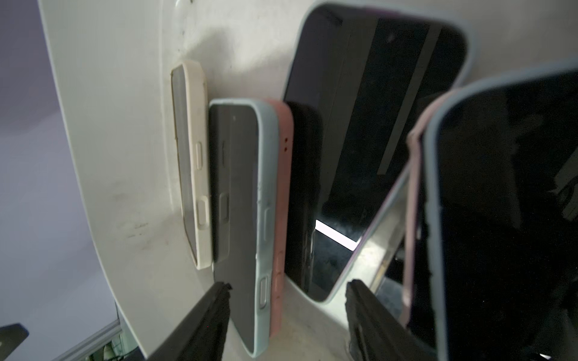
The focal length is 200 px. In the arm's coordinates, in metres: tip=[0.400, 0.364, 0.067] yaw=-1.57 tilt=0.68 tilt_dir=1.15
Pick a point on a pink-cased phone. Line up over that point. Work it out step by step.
Pink-cased phone: at (280, 272)
Going straight down, the gripper lands at: (320, 257)
Offset right in the image: about -0.014 m
Offset up in the image: about -0.004 m
Image right, in the arm's axes = (cos(yaw), sin(yaw)) = (cos(-1.57), sin(-1.57)) = (0.001, -1.000)
Image up, in the arm's axes = (-sin(yaw), cos(yaw)) = (1.000, 0.001)
Move = offset right * image right + offset up * image up = -0.014 * (0.001, -1.000) + (-0.004) * (1.000, 0.001) = (-0.004, 0.014) m
New position = tip + move = (0.400, 0.364) + (-0.004, 0.014) = (0.396, 0.378) m
Length of the move = sqrt((-0.004)^2 + 0.014^2) = 0.015 m
Lined up already (within 0.02 m)? 0.015 < 0.02, so yes
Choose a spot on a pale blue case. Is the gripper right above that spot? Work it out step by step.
Pale blue case: at (268, 121)
Going straight down, the gripper lands at: (320, 257)
Offset right in the image: about -0.012 m
Offset up in the image: about 0.073 m
Image right, in the arm's axes = (cos(yaw), sin(yaw)) = (cos(-1.57), sin(-1.57)) = (0.001, -1.000)
Image up, in the arm's axes = (-sin(yaw), cos(yaw)) = (1.000, 0.001)
Move = offset right * image right + offset up * image up = -0.012 * (0.001, -1.000) + 0.073 * (1.000, 0.001) = (0.073, 0.012) m
New position = tip + move = (0.400, 0.364) + (0.073, 0.012) = (0.473, 0.376) m
Length of the move = sqrt(0.073^2 + 0.012^2) = 0.074 m
Lined up (within 0.02 m)? 0.074 >= 0.02, so no
